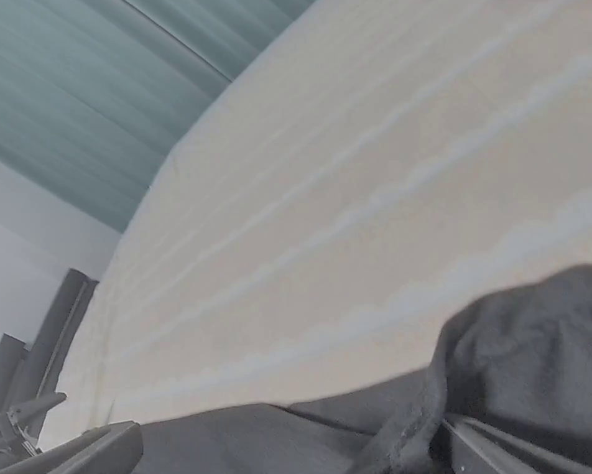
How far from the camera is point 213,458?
166 mm

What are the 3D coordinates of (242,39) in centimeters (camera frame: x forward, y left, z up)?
(135.7, 23.7, 91.3)

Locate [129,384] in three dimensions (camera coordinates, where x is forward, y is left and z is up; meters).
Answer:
(0.347, 0.207, -0.182)

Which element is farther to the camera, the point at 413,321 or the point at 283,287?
the point at 283,287

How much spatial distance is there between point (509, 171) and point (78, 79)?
2027 millimetres

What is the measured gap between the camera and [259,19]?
1.29m

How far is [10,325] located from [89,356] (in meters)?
1.88

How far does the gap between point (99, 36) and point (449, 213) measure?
73.01 inches

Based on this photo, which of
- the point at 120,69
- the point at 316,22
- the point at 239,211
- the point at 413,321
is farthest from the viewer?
the point at 120,69

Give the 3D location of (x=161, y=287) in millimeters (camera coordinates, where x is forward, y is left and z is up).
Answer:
(444, 197, -73)

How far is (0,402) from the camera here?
1.39m

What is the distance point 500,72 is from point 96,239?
8.737 ft

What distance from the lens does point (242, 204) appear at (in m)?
0.37

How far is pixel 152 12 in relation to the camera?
4.137 ft

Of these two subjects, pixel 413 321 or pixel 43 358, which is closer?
pixel 413 321

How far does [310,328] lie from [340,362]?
0.03 meters

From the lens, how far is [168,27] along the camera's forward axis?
131.8 centimetres

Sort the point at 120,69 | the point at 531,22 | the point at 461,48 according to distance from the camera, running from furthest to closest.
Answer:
the point at 120,69
the point at 461,48
the point at 531,22

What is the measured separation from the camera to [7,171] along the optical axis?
5.999ft

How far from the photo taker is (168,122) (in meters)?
1.70

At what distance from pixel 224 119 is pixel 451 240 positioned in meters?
0.79

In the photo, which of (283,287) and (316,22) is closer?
(283,287)

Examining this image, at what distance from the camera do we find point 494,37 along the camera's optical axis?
0.660ft
